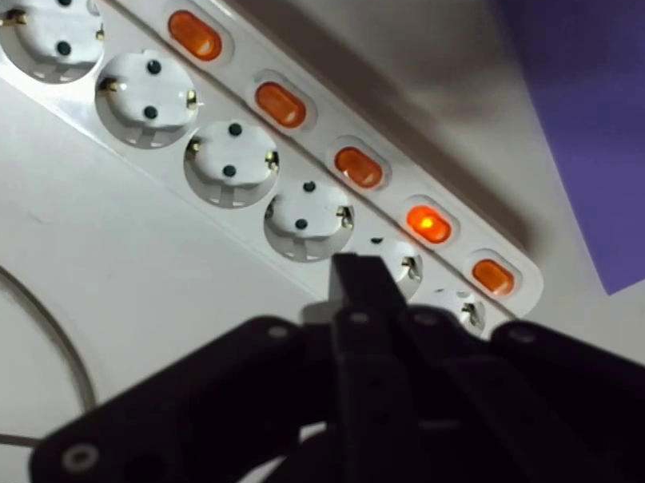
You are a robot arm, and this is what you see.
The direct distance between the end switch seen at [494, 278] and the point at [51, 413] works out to two hundred sixty millimetres.
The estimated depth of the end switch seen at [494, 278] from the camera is two hundred eighty millimetres.
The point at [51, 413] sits three hundred thirty-six millimetres from the camera.
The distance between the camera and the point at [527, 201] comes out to three hundred six millimetres.
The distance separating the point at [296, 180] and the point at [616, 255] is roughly one hundred eighty-seven millimetres.
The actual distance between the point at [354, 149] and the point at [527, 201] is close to one hundred eleven millimetres.
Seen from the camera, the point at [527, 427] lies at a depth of ninety-one millimetres.
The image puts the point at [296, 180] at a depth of two hundred forty-three millimetres.
